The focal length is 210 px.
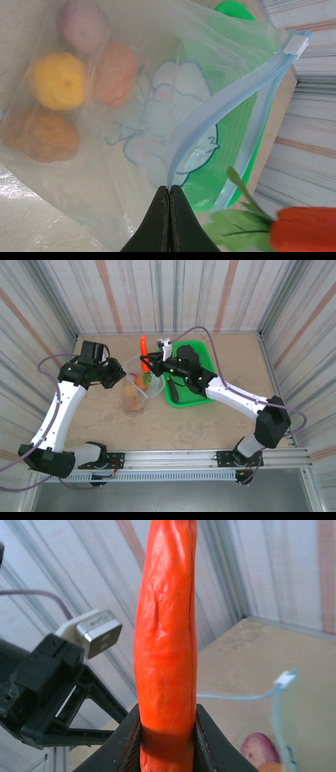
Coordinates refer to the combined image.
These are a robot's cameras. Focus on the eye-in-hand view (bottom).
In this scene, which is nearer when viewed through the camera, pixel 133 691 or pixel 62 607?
pixel 62 607

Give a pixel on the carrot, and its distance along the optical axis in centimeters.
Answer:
(165,636), 7.0 centimeters

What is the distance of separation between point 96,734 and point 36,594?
46.1cm

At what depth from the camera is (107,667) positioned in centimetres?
63.3

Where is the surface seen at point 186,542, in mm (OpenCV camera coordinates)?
(6, -33, 66)

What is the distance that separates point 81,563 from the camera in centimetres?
52.0

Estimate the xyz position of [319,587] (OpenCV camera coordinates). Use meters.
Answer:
(0.370, -0.137, 0.496)

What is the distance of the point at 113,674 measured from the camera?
64.7 cm

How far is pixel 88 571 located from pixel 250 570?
480mm

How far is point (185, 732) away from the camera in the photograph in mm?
77

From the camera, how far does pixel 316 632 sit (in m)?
0.56

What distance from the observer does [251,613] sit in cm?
75.6

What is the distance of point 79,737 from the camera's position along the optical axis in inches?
6.30

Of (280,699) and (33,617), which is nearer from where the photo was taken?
(280,699)

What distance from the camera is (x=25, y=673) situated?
0.440 ft

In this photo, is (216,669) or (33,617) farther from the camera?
(216,669)

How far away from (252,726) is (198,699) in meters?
0.15

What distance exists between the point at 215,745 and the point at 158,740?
0.078 ft
